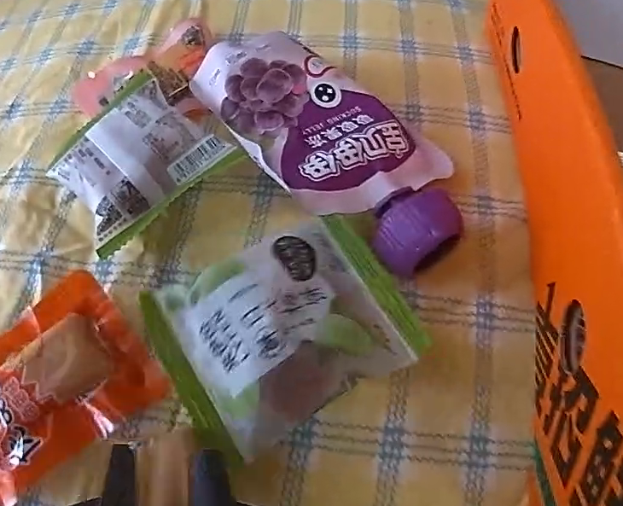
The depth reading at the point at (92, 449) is 15.4 cm.
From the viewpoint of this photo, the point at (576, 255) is 13.9 cm away.
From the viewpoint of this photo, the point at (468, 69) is 24.1 cm away.
